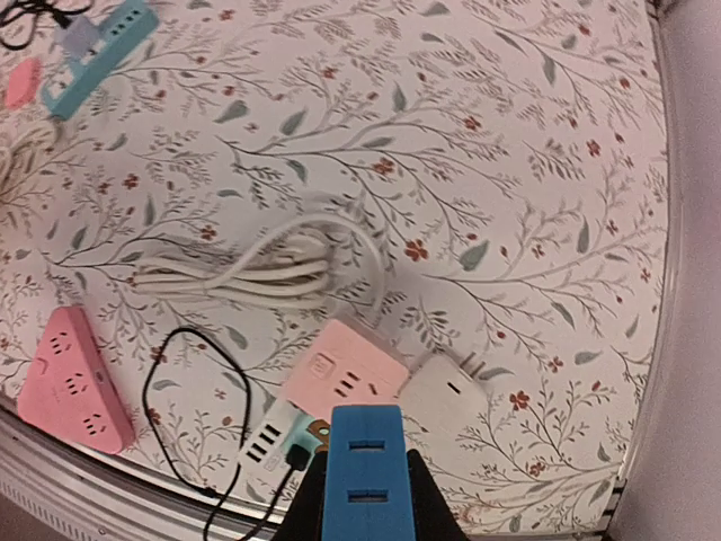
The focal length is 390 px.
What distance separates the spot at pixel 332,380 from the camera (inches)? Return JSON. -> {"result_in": 8.8}
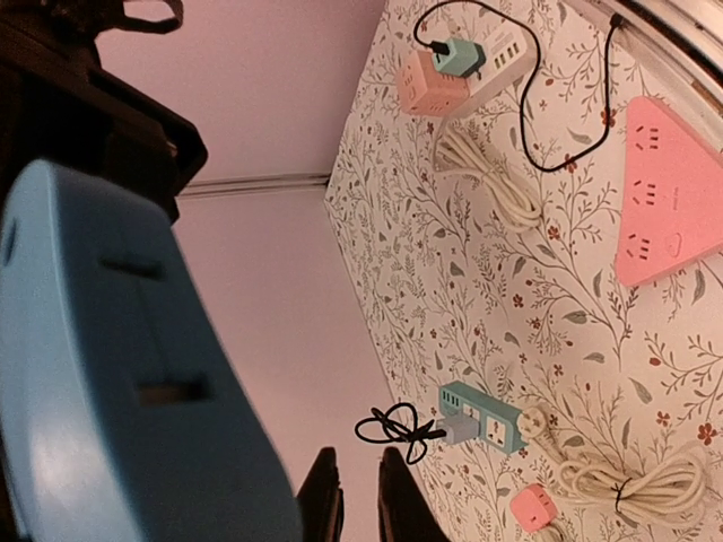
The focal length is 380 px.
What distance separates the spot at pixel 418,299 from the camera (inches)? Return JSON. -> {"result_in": 24.7}
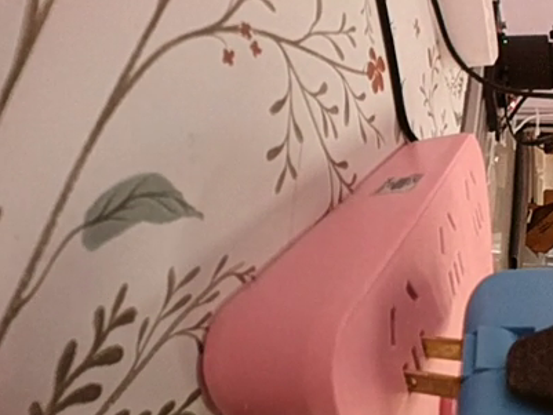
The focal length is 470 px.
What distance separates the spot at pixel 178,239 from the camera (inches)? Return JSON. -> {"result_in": 3.3}
